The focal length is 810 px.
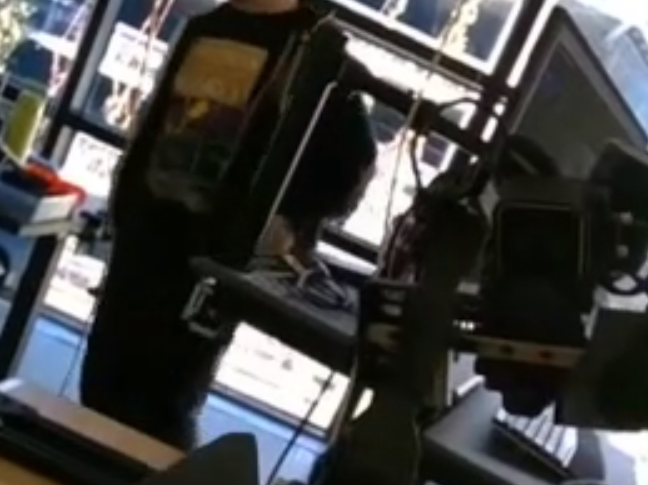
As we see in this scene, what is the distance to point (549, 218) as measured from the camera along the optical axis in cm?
42.8

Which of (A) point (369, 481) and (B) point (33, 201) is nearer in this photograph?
(A) point (369, 481)

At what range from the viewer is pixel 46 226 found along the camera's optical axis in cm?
231.8

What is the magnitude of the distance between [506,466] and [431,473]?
13.3cm

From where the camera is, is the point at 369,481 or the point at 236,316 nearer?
the point at 369,481

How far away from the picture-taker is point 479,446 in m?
1.263

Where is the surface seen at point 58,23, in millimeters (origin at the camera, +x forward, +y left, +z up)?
(3624, 1101, 907)

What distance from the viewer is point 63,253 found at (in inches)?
98.89

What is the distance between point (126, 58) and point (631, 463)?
2852 mm

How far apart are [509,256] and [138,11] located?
11.218 ft

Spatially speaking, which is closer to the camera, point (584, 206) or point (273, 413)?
point (584, 206)

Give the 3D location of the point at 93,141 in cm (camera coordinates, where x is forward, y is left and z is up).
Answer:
(363.7, 97.5, 42.3)

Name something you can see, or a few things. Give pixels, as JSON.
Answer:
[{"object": "person", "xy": [213, 151]}]

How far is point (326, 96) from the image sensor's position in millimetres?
1355

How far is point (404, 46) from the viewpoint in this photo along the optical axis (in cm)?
356.2

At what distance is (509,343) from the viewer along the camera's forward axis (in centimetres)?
42.2

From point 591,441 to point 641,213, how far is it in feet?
3.802

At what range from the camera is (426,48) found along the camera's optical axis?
11.627 feet
